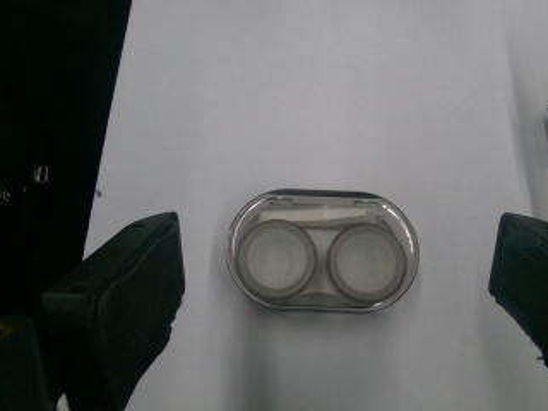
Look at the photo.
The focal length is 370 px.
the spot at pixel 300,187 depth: 14.8 cm
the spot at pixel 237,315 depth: 13.6 cm
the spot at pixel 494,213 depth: 13.9 cm
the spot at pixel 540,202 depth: 13.9 cm
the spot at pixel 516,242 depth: 8.0 cm
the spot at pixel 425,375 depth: 12.6 cm
